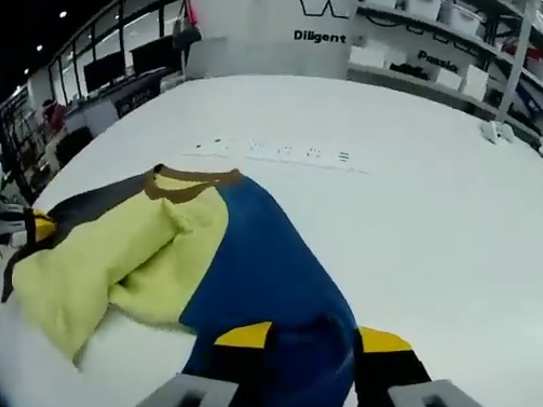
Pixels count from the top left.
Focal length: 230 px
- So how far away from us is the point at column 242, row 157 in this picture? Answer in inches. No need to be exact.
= 13
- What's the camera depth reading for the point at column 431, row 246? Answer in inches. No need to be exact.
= 7
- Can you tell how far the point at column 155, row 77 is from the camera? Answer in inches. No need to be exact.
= 70
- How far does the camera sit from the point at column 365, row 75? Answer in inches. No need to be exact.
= 72
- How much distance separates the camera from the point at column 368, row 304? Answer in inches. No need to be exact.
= 6
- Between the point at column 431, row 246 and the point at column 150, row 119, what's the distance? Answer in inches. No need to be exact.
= 26
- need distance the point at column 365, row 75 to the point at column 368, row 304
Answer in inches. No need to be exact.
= 91
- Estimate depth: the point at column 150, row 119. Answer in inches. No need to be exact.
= 21
